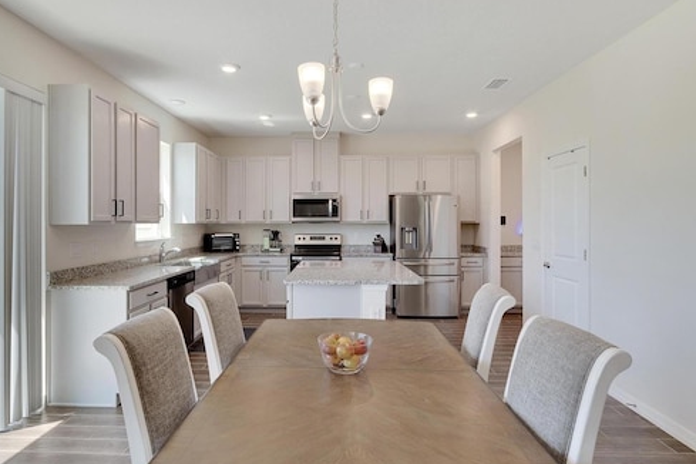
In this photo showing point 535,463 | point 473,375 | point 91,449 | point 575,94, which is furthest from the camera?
point 575,94

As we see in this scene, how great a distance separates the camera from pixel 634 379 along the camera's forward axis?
2972mm

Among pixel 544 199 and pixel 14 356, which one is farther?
pixel 544 199

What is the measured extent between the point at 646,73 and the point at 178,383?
3.33m

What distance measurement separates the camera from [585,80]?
346cm

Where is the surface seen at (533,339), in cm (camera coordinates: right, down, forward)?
(61, 36, 141)

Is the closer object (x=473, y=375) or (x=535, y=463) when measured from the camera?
(x=535, y=463)

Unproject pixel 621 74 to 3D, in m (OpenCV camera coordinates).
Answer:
(1.97, -1.14, 3.05)

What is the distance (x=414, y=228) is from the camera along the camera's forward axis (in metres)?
5.58

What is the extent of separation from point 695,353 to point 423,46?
8.61 feet

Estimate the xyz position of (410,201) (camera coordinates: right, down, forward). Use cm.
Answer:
(83, -41, 559)

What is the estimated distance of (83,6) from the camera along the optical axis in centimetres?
244

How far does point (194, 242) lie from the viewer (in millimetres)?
5671

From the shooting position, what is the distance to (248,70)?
138 inches

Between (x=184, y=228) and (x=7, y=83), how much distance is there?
3.00 meters

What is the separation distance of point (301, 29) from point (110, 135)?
1680 mm

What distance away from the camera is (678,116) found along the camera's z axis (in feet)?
8.48

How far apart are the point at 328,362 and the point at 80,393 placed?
2.38 metres

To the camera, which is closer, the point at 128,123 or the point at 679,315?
the point at 679,315

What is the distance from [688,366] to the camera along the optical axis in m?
2.52

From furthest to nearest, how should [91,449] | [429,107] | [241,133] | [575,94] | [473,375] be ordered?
[241,133] > [429,107] > [575,94] > [91,449] > [473,375]

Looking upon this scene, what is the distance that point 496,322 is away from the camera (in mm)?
1758

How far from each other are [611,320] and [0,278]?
4205mm
